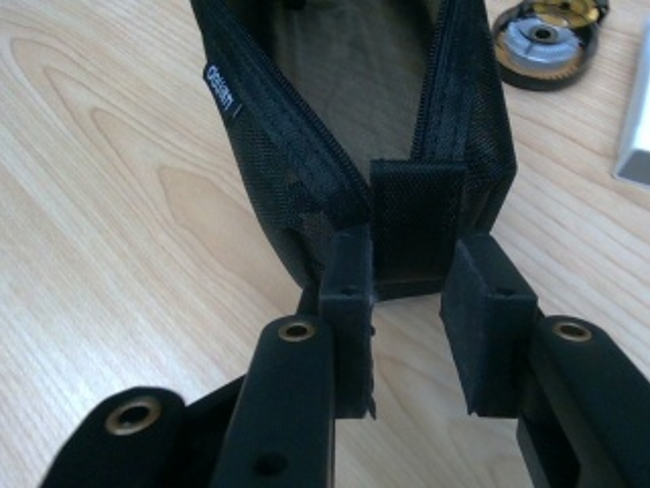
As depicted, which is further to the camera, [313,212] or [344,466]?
[344,466]

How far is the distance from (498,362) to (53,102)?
0.248 meters

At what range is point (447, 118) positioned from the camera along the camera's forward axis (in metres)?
0.102

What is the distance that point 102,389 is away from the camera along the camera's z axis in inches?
6.12

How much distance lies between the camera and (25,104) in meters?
0.236

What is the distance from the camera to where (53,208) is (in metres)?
0.198

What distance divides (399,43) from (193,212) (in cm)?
13.2

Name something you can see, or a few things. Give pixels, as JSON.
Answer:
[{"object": "black mesh pencil case", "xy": [362, 123]}]

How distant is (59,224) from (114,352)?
67 mm

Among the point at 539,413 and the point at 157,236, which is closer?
the point at 539,413

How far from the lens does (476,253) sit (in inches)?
3.48

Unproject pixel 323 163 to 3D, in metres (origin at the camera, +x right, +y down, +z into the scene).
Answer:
(0.000, -0.018, 0.100)

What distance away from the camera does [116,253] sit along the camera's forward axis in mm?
182

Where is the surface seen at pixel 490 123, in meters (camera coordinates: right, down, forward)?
(0.042, -0.031, 0.108)

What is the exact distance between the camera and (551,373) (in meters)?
0.063

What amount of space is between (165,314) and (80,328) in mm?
31

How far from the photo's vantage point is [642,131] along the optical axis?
156mm

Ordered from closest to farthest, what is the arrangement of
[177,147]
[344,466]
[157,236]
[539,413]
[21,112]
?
1. [539,413]
2. [344,466]
3. [157,236]
4. [177,147]
5. [21,112]
